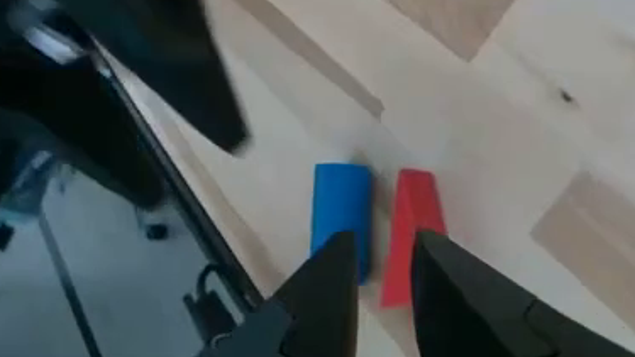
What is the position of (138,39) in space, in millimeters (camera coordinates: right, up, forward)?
(-53, 41, 164)

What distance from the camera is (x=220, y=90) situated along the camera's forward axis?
0.597ft

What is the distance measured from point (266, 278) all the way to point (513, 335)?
0.960 ft

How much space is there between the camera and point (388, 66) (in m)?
0.298

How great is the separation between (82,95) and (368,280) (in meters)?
0.168

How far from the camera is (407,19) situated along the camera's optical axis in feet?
0.955

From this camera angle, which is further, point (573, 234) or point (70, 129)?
point (573, 234)

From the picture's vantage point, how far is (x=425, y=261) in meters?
0.091

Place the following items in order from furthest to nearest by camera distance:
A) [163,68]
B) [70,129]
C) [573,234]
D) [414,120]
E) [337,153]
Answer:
[337,153] > [414,120] > [573,234] > [70,129] > [163,68]

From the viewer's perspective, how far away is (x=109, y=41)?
164 millimetres

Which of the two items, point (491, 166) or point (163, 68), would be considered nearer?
point (163, 68)

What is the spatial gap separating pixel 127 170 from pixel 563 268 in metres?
0.183

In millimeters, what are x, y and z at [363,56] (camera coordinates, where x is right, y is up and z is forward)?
(26, 69, 310)

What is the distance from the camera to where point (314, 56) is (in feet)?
1.099

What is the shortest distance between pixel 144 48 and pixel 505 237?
0.173m

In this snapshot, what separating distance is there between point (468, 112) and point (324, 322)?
21.4cm

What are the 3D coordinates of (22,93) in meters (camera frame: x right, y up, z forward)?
(-0.108, 0.031, 0.203)

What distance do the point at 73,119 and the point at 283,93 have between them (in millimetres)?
159

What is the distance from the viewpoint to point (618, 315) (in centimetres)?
21.6

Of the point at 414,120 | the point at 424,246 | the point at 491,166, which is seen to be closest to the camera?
the point at 424,246

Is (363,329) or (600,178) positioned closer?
(600,178)

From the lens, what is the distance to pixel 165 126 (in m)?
0.436

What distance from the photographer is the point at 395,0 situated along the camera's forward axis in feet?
0.974
